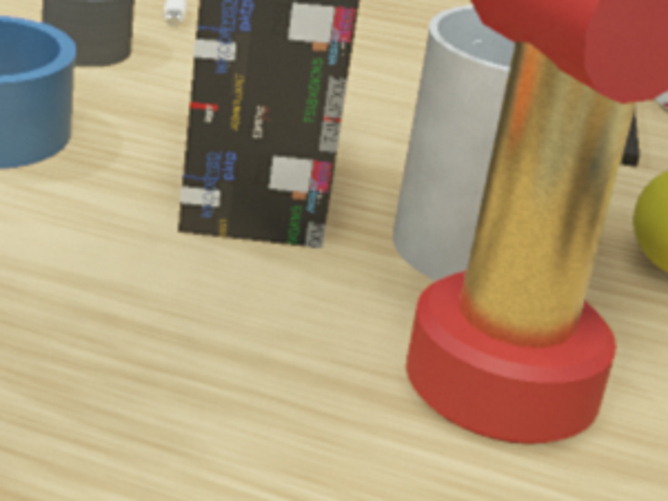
A straight line from the surface at 14,29 to the box at 274,38 would be 19 centimetres long.
A straight line from the surface at 260,349 to the surface at 61,69 would be 19 centimetres long.
A straight line from the surface at 234,56 to the surface at 196,211 would be 8 centimetres long.
A straight line from the surface at 609,493 to the surface at 69,116 would be 32 centimetres long.
Relative to the camera, the box at 274,38 sits at a depth of 56 centimetres.
Measured from the camera, the farther of the surface at 609,493 and the surface at 14,29 is the surface at 14,29.
